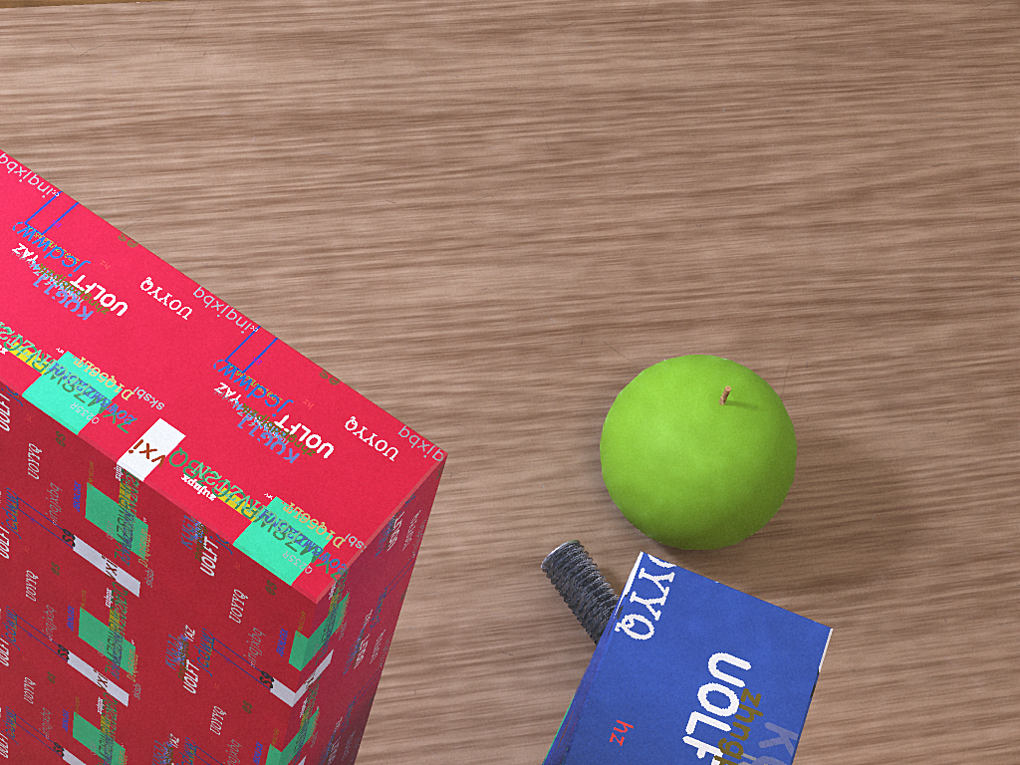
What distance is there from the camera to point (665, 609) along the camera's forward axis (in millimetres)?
658

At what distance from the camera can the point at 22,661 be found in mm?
659

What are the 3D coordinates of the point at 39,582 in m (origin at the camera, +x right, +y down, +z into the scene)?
(-0.129, 0.055, 0.614)

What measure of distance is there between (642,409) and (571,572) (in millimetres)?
72

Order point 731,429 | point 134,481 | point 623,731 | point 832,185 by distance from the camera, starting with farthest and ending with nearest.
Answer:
point 832,185
point 731,429
point 623,731
point 134,481

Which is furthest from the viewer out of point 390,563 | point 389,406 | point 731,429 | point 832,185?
point 832,185

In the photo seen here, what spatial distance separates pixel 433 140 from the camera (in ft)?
3.445

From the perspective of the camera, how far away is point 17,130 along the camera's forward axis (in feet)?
3.307

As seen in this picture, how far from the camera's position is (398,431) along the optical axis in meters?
0.559

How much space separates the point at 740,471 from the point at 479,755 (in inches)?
6.01

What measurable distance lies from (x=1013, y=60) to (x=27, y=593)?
697mm

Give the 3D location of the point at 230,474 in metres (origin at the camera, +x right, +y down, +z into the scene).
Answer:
(-0.068, 0.022, 0.543)

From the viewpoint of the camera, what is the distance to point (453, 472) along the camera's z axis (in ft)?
3.112

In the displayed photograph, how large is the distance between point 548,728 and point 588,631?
0.043 m

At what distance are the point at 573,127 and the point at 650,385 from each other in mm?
204

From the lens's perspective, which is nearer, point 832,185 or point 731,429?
point 731,429

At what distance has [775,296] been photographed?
1035 mm

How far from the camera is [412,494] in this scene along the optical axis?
0.551 meters

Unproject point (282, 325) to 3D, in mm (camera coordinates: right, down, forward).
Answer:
(-99, -25, 975)

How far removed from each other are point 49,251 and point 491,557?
1.277 ft

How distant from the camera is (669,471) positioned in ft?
2.933

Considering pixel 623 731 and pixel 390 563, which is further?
pixel 623 731

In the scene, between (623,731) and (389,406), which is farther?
(389,406)
